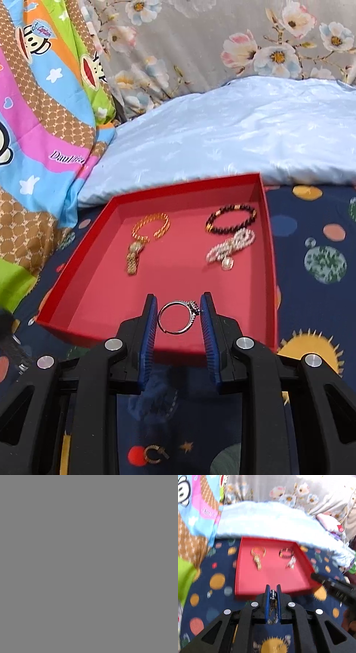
Is the spot at (252, 563) less than 20 inches from the camera?
A: No
B: Yes
B
how much behind the spot at (256, 625) is the spot at (264, 540)
A: 7 inches
B: 15 inches
A
Estimate depth: the spot at (345, 573).
A: 4 inches
B: 16 inches
C: 30 inches
D: 8 inches
C
please estimate depth for the spot at (239, 552)
A: 5 inches
B: 3 inches
C: 11 inches
D: 22 inches
C
At what distance from the camera does the spot at (267, 571) appear?
A: 3 inches
B: 6 inches
C: 12 inches
D: 1 inch
C
